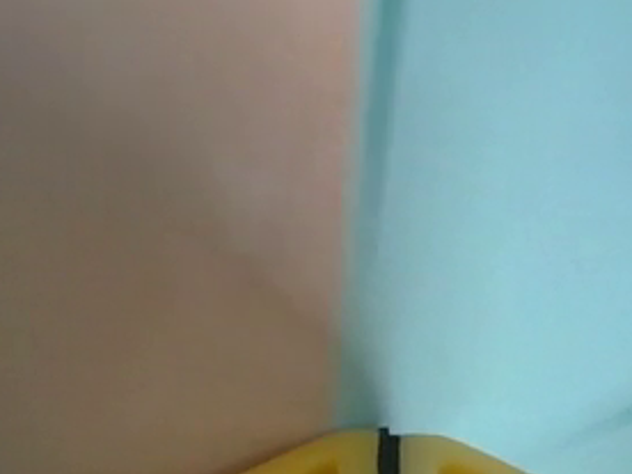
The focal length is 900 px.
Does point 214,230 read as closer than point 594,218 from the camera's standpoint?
Yes

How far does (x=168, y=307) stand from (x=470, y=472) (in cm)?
3.1

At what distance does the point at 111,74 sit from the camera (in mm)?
65

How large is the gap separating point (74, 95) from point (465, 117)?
0.136ft

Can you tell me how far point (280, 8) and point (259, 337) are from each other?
3.0 cm

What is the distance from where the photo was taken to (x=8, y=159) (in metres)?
0.06

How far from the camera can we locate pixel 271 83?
2.91 inches

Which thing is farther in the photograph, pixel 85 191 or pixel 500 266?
pixel 500 266

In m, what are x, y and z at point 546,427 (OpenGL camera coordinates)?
(0.031, -0.025, -0.120)

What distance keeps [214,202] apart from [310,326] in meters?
0.02

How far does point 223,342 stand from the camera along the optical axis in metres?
0.08

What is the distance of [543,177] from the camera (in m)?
0.10

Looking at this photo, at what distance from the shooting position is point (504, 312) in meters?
0.11

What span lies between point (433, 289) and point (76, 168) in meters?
0.04

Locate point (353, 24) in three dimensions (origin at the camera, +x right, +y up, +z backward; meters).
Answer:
(0.003, 0.019, -0.077)

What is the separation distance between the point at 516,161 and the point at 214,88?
1.59 inches

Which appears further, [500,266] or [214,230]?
[500,266]

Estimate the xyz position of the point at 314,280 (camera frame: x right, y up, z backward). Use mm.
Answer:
(0, -4, -85)

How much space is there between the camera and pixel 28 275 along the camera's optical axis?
67 mm

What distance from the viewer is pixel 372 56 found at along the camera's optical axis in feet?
0.26

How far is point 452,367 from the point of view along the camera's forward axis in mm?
102
